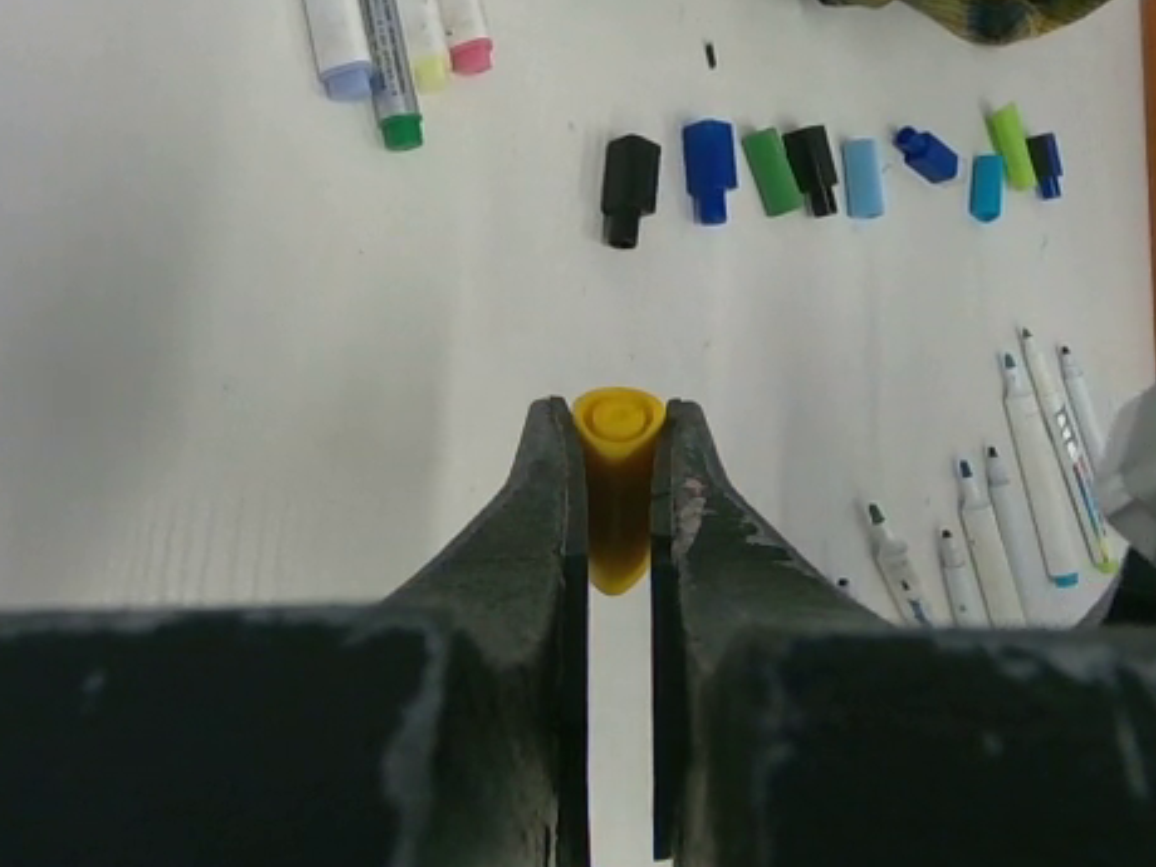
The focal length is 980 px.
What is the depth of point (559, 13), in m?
0.297
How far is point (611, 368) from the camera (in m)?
0.292
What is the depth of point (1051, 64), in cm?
53.3
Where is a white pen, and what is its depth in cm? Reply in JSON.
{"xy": [1041, 483], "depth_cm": 44.7}
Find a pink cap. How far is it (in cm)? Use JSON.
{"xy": [471, 59], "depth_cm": 26.5}
